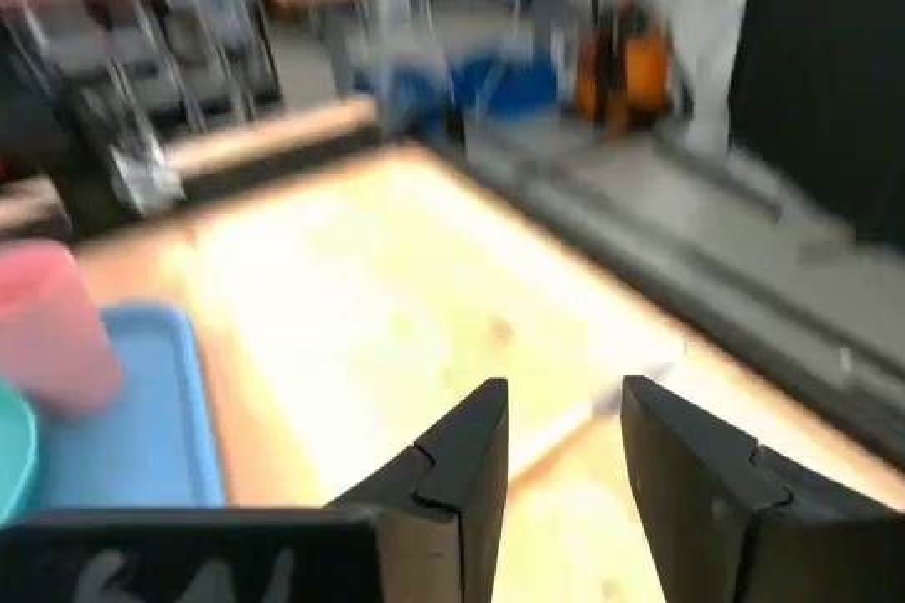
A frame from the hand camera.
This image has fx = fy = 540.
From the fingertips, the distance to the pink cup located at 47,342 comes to 0.400 m.
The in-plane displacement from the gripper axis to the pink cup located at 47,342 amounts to 0.317 m left and 0.092 m down.
